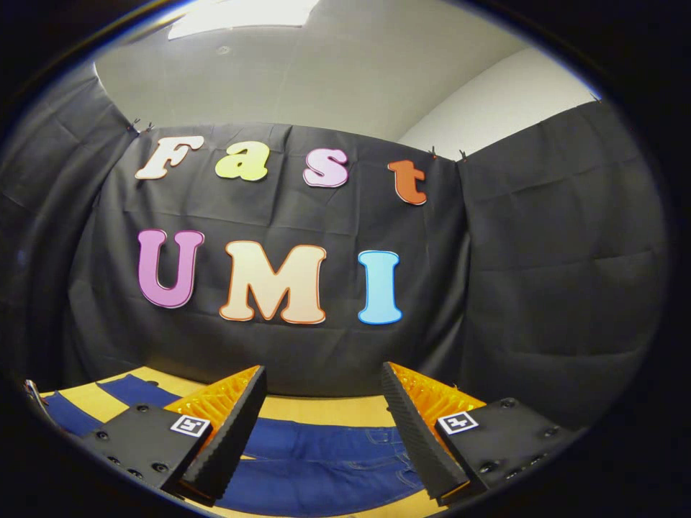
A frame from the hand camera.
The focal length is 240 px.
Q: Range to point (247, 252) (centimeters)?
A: around 78.2 centimeters
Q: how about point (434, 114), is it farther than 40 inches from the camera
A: yes
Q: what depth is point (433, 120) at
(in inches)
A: around 67.5 inches
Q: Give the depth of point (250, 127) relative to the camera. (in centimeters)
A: around 92.2 centimeters
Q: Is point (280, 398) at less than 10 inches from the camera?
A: no
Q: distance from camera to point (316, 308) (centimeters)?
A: around 79.4 centimeters
